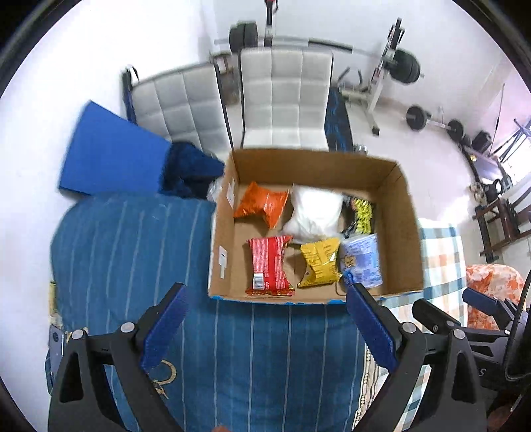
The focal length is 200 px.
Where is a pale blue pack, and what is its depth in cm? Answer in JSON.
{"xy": [362, 264], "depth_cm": 31.4}
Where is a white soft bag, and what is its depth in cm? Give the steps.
Location: (315, 213)
Opposite edges: (310, 242), (317, 188)
Apparent span = √((317 − 310)² + (242 − 188)²) = 54 px
Actual span ≈ 10.2 cm
Distance from the camera = focal length × actual span / apparent span = 200 × 10.2 / 54 = 37.8 cm
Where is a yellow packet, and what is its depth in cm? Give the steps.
Location: (320, 263)
Opposite edges: (318, 241), (318, 286)
Apparent span = 286 − 241 = 45 px
Actual span ≈ 7.8 cm
Distance from the camera = focal length × actual span / apparent span = 200 × 7.8 / 45 = 34.7 cm
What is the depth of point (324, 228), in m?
0.347
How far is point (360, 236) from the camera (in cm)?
33.8
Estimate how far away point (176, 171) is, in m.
0.709
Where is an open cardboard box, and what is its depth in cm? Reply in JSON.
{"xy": [407, 213], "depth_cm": 31.4}
